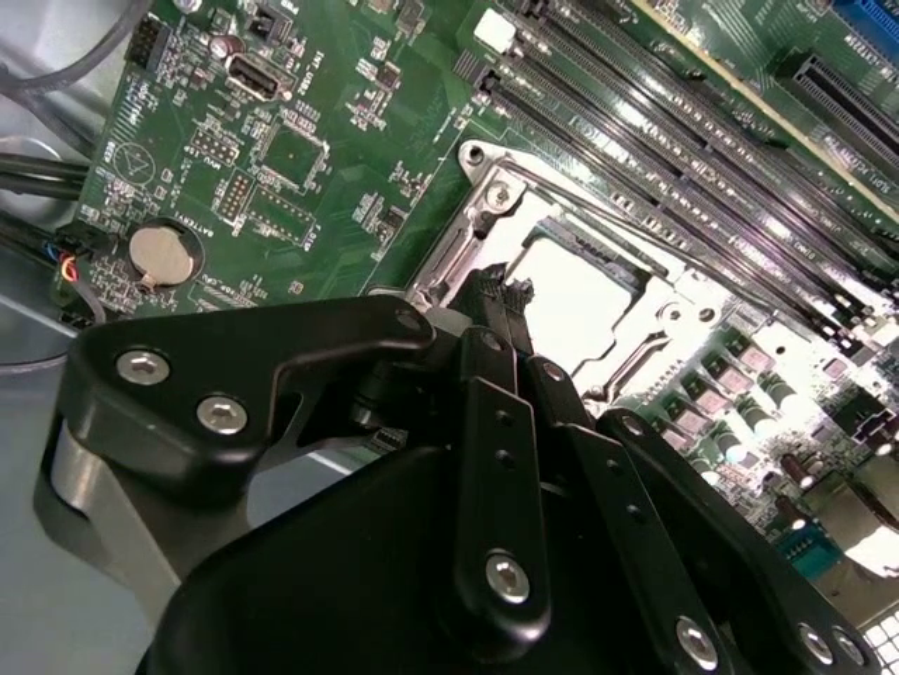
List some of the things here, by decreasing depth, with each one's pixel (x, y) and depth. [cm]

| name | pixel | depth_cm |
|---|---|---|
| green circuit board | [808, 432] | 20.8 |
| black cable | [73, 194] | 18.1 |
| black cable | [35, 170] | 17.7 |
| black cable | [40, 107] | 17.4 |
| black cable | [52, 82] | 17.1 |
| black cable | [82, 287] | 16.6 |
| green circuit board | [306, 148] | 16.4 |
| green circuit board | [746, 42] | 15.0 |

